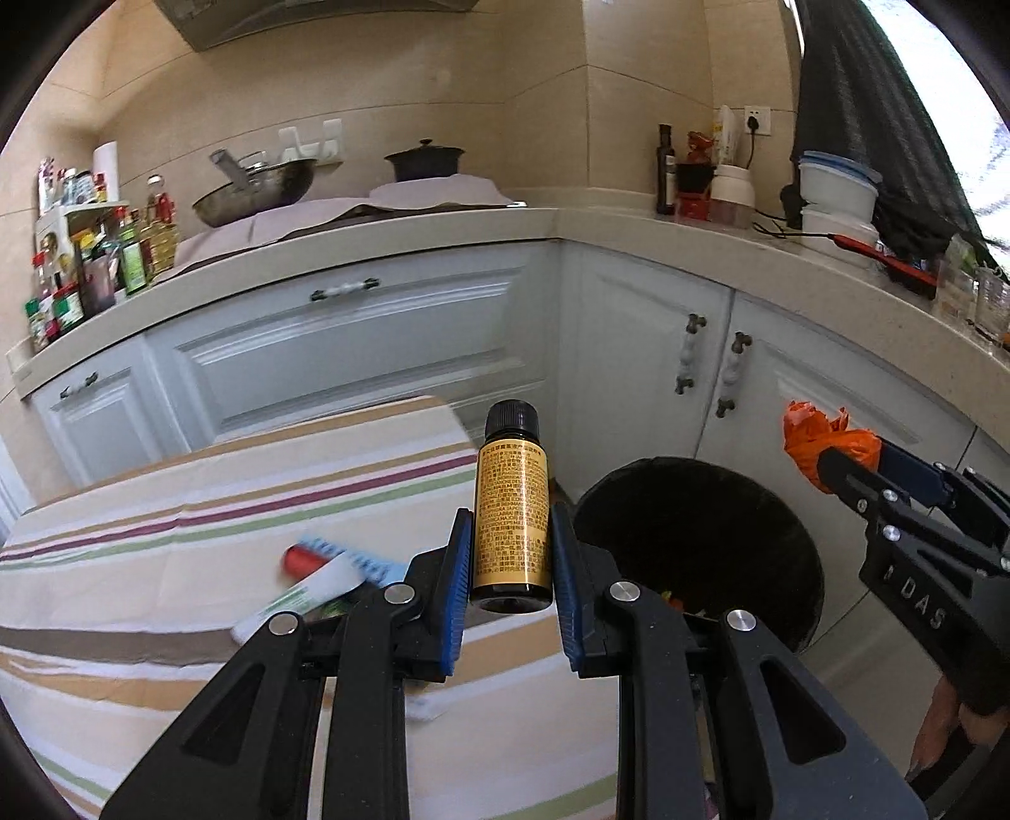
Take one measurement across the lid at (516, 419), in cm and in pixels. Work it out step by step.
Actual span ≈ 1.8 cm
Edges: (487, 418), (538, 420)
Span in the image = √((538 − 487)² + (420 − 418)²) = 51 px
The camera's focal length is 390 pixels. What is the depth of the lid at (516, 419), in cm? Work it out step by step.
Distance from the camera = focal length × actual span ÷ span in the image = 390 × 1.8 ÷ 51 = 13.8 cm
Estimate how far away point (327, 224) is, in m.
0.542
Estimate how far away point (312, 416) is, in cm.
67.5
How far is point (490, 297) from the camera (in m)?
0.714
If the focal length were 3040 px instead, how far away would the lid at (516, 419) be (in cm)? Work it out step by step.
Distance from the camera = focal length × actual span ÷ span in the image = 3040 × 1.8 ÷ 51 = 107.3 cm
